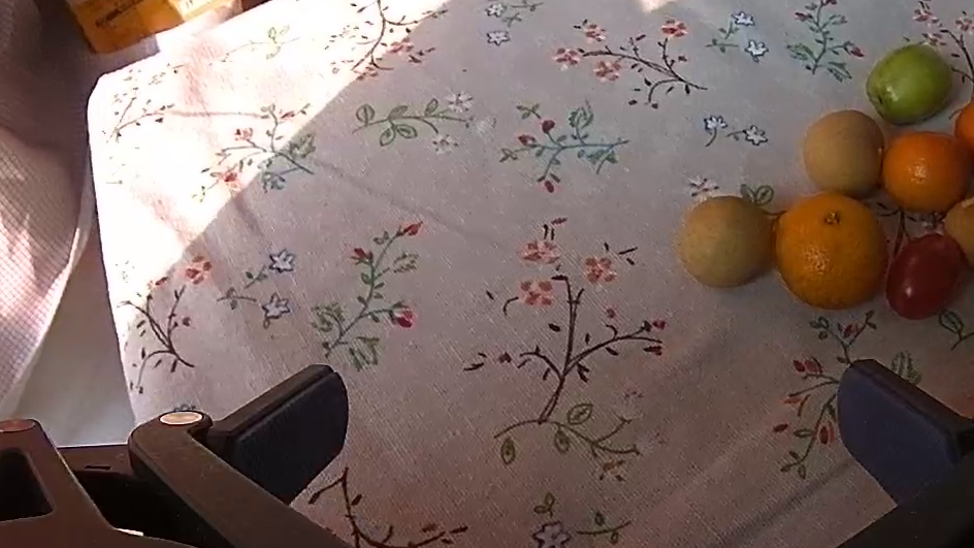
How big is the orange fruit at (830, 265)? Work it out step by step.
Physical span ≈ 3.3 cm
Opposite edges: (830, 194), (830, 309)
Apparent span = 309 - 194 = 115 px
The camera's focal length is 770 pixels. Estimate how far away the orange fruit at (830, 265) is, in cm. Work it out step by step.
Depth = focal length · physical span / apparent span = 770 · 3.3 / 115 = 22.1 cm
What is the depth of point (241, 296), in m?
0.224
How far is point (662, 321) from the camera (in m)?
0.221
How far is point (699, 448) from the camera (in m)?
0.195
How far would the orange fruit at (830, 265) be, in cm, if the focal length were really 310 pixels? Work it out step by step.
Depth = focal length · physical span / apparent span = 310 · 3.3 / 115 = 8.9 cm
